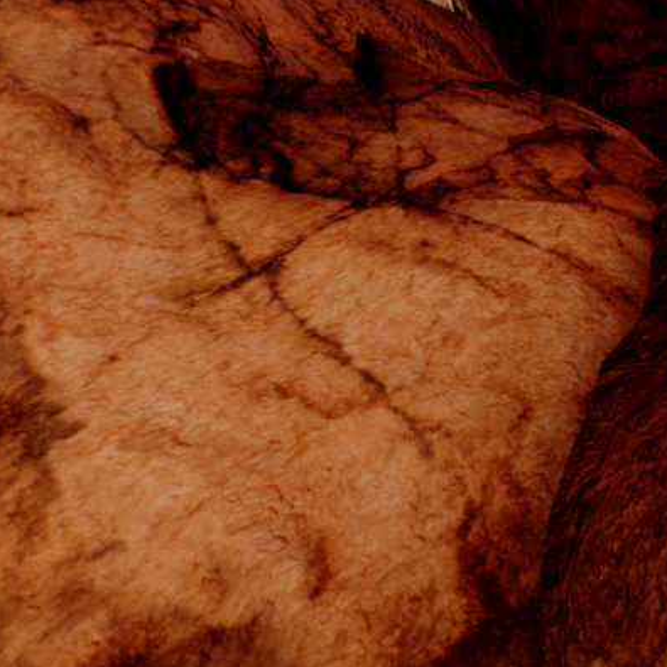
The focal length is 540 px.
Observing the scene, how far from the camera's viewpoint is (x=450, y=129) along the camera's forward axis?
6259mm

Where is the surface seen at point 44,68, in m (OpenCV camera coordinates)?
(-2.62, -2.46, 5.60)

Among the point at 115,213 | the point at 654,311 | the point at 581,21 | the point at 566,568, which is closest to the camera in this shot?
the point at 566,568

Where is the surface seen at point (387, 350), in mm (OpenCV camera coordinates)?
(447, 137, 4218)

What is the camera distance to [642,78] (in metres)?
12.5

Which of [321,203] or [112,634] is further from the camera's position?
[321,203]

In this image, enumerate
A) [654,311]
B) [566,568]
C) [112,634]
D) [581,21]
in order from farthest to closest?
[581,21] > [654,311] > [112,634] > [566,568]

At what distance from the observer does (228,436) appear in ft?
12.8

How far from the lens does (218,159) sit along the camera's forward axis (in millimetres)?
5856

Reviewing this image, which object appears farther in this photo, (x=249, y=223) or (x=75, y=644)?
(x=249, y=223)

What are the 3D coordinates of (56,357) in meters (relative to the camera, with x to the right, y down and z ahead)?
(-2.01, 0.19, 4.40)

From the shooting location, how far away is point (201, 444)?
3.88m

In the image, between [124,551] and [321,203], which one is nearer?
[124,551]

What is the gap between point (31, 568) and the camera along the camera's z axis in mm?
3551

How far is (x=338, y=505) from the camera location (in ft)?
12.1

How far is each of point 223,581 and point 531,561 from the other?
2.06 metres

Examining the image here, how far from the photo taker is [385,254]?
189 inches

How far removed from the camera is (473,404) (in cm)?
397

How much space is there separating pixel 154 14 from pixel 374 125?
266 centimetres

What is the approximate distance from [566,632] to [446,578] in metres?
0.82

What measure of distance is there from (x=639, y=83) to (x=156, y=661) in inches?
593

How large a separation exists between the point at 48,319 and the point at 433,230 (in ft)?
10.5

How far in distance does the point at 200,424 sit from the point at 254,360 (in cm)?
63
